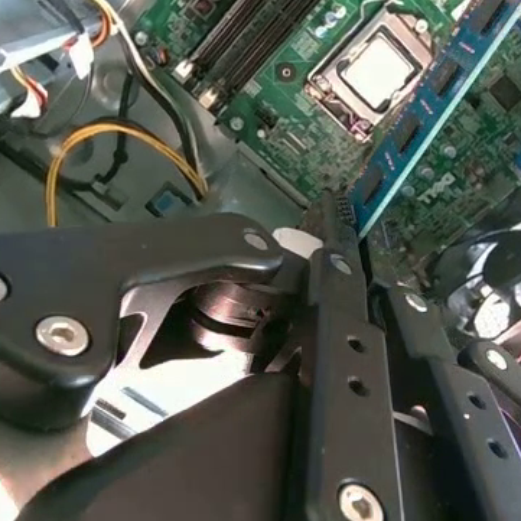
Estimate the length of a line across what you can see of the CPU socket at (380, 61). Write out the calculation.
Actual size ≈ 7.2 cm
Edge pixels: (330, 115), (419, 20)
Size in the image = √((419 - 330)² + (115 - 20)²) = 130 px
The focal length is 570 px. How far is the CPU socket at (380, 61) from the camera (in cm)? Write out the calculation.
Depth = focal length · actual size / size in the image = 570 · 7.2 / 130 = 31.6 cm
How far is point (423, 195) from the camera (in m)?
0.376
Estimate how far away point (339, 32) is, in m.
0.326
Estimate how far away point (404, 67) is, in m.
0.330
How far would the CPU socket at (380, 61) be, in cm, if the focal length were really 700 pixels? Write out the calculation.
Depth = focal length · actual size / size in the image = 700 · 7.2 / 130 = 38.8 cm
